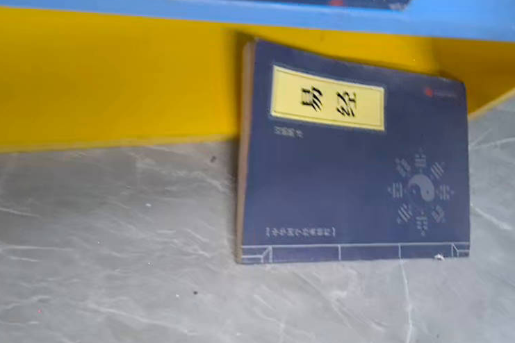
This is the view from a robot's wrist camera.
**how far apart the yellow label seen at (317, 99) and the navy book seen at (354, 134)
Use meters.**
Approximately 0.035 meters.

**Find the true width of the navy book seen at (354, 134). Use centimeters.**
Approximately 12.9 centimeters.

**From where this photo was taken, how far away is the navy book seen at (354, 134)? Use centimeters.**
Approximately 32.8 centimeters.

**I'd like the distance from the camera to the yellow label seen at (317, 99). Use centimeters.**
Approximately 31.6 centimeters.

